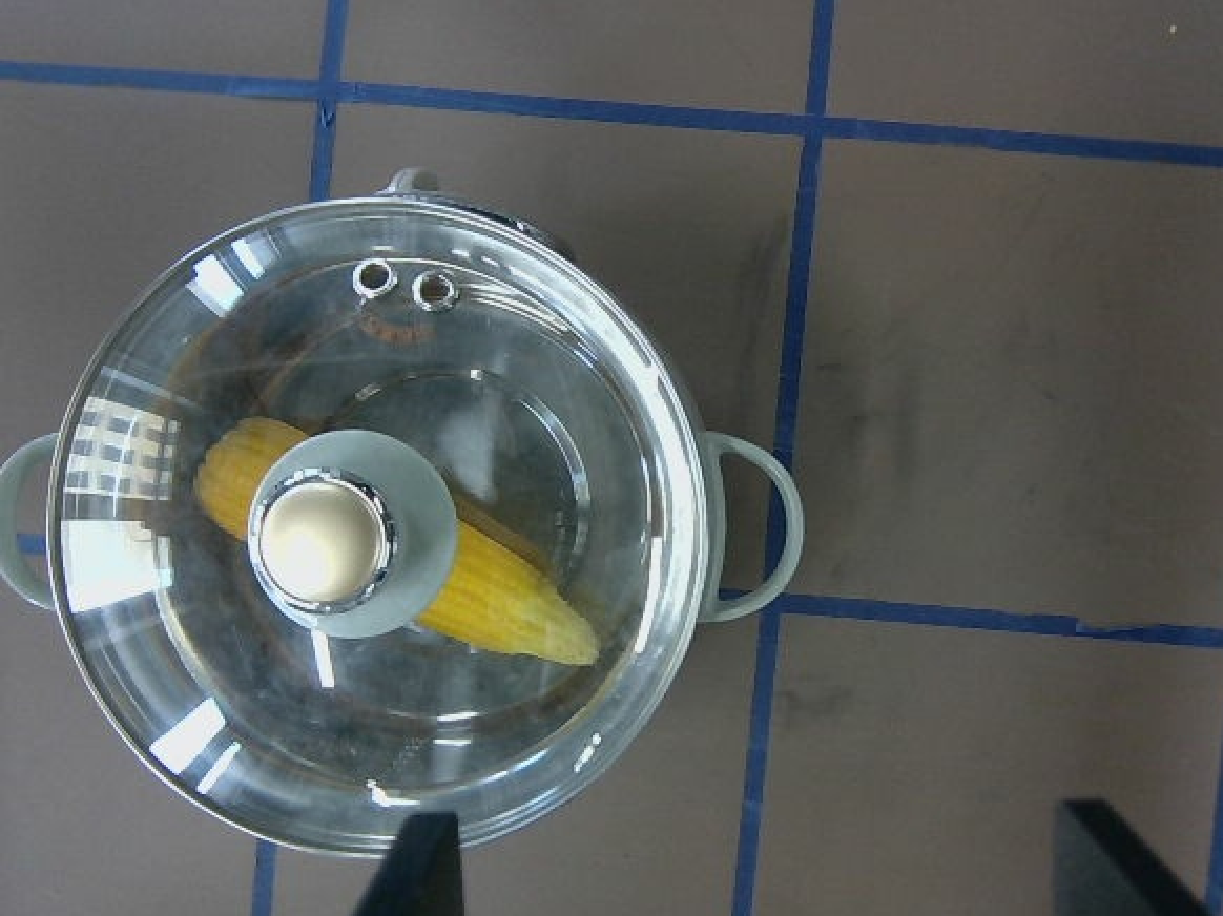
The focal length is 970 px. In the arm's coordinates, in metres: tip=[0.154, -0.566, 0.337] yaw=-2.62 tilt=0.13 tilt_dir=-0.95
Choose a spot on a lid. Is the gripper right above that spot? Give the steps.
Lid: pixel (322, 547)
Spot straight below the gripper: (713, 606)
Offset right in the image ~ -0.120 m
Offset up in the image ~ 0.042 m
Image right, in the arm's axes = (cos(yaw), sin(yaw)) = (cos(-2.62), sin(-2.62)) = (-0.867, -0.498)
Image up, in the arm's axes = (-sin(yaw), cos(yaw)) = (0.498, -0.867)
Move = offset right * image right + offset up * image up = -0.120 * (-0.867, -0.498) + 0.042 * (0.498, -0.867) = (0.125, 0.023) m
Goal = tip + move = (0.154, -0.566) + (0.125, 0.023) = (0.279, -0.543) m
Length of the move = sqrt(0.125**2 + 0.023**2) = 0.127 m
Lined up (within 0.02 m)? 0.127 >= 0.02, so no
